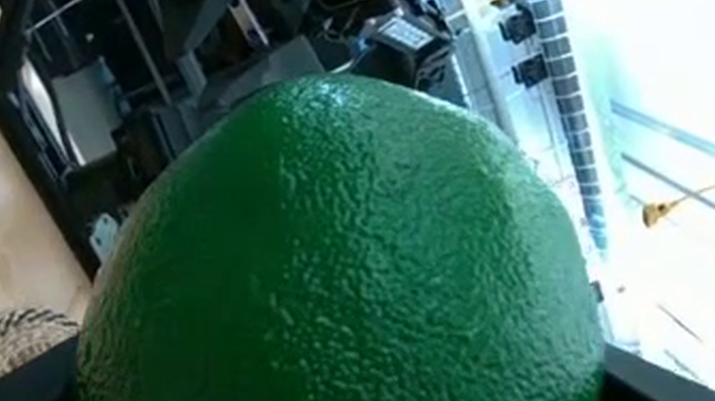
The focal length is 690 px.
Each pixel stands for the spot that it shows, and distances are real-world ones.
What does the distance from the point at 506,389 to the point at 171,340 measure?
35 millimetres

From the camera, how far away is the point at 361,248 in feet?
0.239

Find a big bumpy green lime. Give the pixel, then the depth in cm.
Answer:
(338,344), 6.9 cm

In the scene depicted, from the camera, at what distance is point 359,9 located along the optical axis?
388 millimetres

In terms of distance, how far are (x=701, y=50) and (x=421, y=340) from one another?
13.199 feet

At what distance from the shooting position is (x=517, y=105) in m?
4.759

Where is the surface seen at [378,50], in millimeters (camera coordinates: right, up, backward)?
(18, 149, -703)

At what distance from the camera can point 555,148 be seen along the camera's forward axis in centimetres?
478.0

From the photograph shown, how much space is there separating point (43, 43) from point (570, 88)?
313.5 cm

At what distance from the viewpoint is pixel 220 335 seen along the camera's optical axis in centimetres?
6.9

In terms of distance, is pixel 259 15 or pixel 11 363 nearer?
pixel 259 15

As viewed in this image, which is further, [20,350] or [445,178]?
[20,350]

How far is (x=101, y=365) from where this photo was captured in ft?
0.240

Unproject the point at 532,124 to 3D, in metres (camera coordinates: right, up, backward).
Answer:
(1.119, 0.489, -4.768)

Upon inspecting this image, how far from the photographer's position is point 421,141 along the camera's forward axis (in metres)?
0.082

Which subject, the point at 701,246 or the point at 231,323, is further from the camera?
the point at 701,246

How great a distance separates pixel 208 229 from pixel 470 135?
0.111 feet

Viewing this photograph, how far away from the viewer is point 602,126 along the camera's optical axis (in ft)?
15.055
